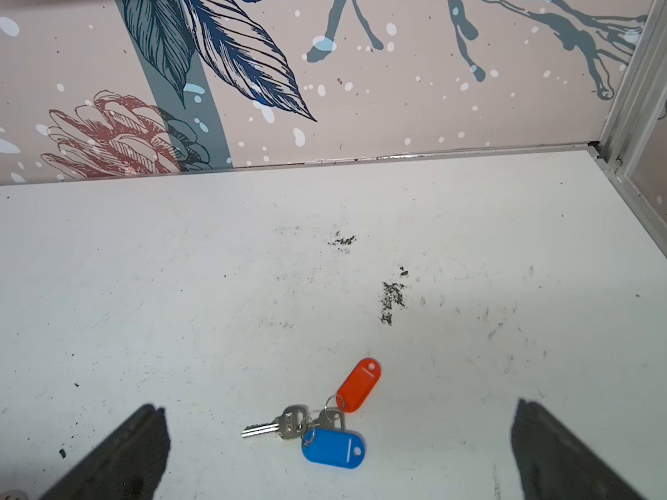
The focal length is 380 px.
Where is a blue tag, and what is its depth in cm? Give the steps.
Position in the image: (329, 447)
Opposite edges: (301, 441), (365, 453)
Size in pixels = √((365 - 301)² + (453 - 441)²) = 65 px
Real size ≈ 4.9 cm
Distance = focal length × real size / size in pixels = 380 × 4.9 / 65 = 28.6 cm
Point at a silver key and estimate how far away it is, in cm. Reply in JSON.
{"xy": [292, 422], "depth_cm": 30.7}
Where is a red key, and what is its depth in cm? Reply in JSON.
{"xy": [355, 389], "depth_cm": 31.9}
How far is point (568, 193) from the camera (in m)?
0.463
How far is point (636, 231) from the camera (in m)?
0.412
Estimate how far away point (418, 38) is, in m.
0.480
